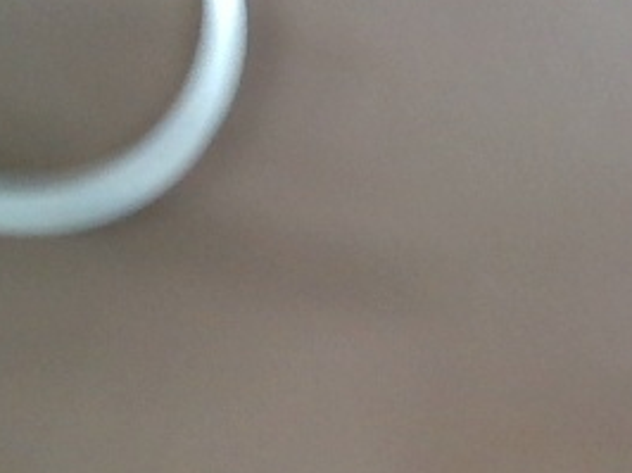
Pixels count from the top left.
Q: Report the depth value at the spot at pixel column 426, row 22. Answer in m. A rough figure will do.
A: 0.35 m
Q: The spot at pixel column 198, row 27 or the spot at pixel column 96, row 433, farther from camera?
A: the spot at pixel column 96, row 433
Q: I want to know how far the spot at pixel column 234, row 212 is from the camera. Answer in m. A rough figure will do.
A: 0.38 m
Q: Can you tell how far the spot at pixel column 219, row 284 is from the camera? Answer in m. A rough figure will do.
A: 0.39 m
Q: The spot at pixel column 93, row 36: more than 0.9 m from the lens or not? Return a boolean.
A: false
